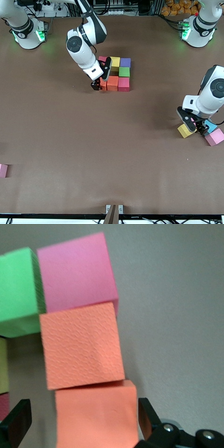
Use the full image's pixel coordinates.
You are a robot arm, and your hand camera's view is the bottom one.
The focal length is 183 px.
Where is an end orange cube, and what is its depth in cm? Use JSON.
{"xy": [96, 415], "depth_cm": 12.7}
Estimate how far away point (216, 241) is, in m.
0.200
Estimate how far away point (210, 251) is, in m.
0.199
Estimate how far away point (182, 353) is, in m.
0.189
